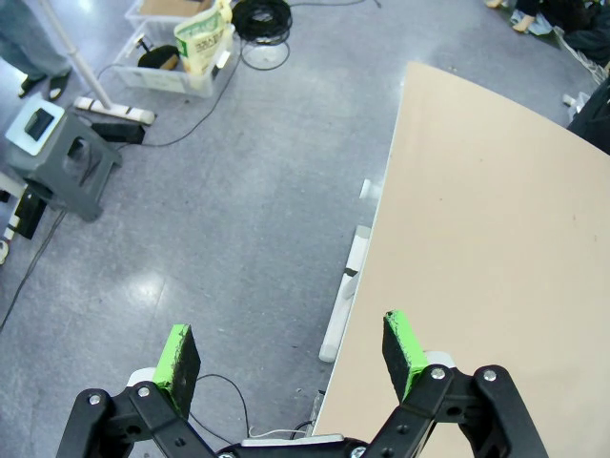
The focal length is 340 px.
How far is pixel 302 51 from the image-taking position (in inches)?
64.33

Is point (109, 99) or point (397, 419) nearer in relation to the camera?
point (397, 419)

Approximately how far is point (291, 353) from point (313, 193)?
65.7cm

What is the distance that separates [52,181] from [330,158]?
119.6cm

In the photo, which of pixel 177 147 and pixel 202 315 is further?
pixel 177 147

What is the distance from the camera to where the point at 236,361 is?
1.252 m

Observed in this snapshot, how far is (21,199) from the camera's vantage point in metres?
1.400

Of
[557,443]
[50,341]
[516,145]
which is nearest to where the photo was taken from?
[557,443]

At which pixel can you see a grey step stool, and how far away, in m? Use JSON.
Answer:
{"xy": [57, 157], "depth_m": 1.097}

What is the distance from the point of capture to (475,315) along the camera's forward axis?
378mm

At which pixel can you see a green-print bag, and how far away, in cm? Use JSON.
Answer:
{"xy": [200, 32], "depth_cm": 130.8}

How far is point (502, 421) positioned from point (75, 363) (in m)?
1.663

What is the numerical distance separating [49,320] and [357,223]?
149.9cm

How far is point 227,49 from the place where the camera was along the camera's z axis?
5.087 feet

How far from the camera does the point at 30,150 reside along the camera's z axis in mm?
1002

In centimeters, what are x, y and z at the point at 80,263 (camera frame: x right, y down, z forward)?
(-106.8, 8.1, 134.3)

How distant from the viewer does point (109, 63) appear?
1.689 metres

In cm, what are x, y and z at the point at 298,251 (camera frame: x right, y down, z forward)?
(-5.2, 2.1, 136.6)

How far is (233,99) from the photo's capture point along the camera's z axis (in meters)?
1.557
